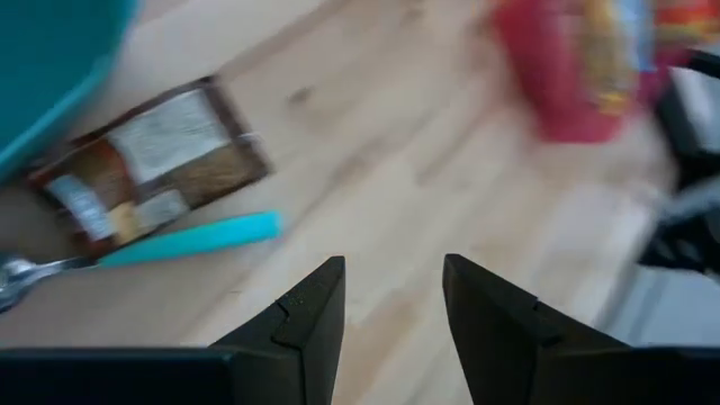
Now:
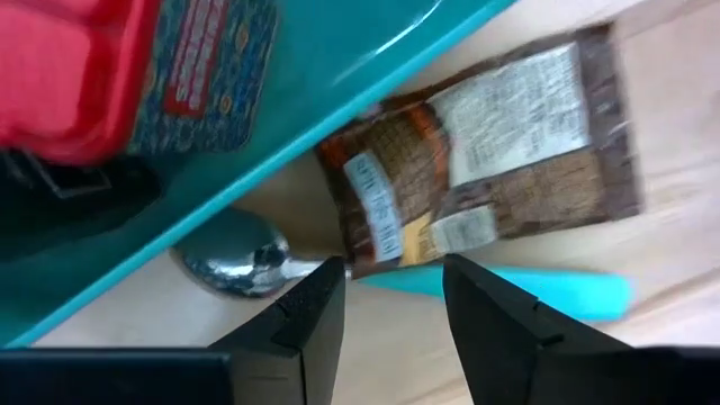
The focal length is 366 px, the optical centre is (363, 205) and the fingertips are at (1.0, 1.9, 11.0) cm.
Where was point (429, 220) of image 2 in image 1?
[130, 207]
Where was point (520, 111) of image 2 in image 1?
[172, 131]
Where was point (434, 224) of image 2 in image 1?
[136, 209]
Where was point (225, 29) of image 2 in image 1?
out of view
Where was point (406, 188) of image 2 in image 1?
[103, 189]
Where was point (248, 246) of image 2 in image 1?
out of view
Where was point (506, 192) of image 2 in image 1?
[183, 178]
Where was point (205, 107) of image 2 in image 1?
out of view
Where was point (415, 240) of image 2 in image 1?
[123, 222]
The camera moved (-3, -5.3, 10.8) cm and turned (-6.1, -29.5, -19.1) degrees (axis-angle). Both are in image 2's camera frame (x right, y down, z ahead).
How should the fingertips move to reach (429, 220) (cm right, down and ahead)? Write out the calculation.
Match in image 1: (130, 207)
Lens distortion: small
With the camera's turn undone = (130, 207) rotated by (6.1, 29.5, 19.1) degrees = (356, 134)
Shift in y = 134 - 220 = -86 px
Pixels from centre = 134 - 205 = -71 px
Depth = (focal length * move down - pixels from centre * move ahead) / shift = (366 * (-5.3) - (-71) * 10.8) / (-86) = (-1939.8 - (-766.8)) / (-86) = -1173 / (-86) = 13.6 cm
Right of the camera = (x - centre x) * depth / focal length = (429 - 363) * 13.6 / 366 = 2.5 cm
Down from the camera = (y - centre y) * depth / focal length = (220 - 205) * 13.6 / 366 = 0.6 cm
From the fingertips = (right, down, depth) - fingertips = (2.5, 0.6, 13.6) - (1.0, 1.9, 11.0) = (1.5, -1.3, 2.6) cm
Between the fingers? no
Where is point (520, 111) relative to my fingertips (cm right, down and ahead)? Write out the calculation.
Match in image 1: (172, 131)
Lens distortion: small
With the camera's turn undone = (172, 131) rotated by (6.1, 29.5, 19.1) degrees = (408, 74)
Shift in x = 408 - 520 = -112 px
Pixels from centre = 408 - 363 = 45 px
Depth = (focal length * move right - pixels from centre * move ahead) / shift = (366 * (-3) - 45 * 10.8) / (-112) = (-1098 - 486) / (-112) = -1584 / (-112) = 14.1 cm
Right of the camera = (x - centre x) * depth / focal length = (520 - 363) * 14.1 / 366 = 6.0 cm
Down from the camera = (y - centre y) * depth / focal length = (111 - 205) * 14.1 / 366 = -3.6 cm
From the fingertips = (right, down, depth) - fingertips = (6.0, -3.6, 14.1) - (1.0, 1.9, 11.0) = (5.0, -5.5, 3.1) cm
Between the fingers? no
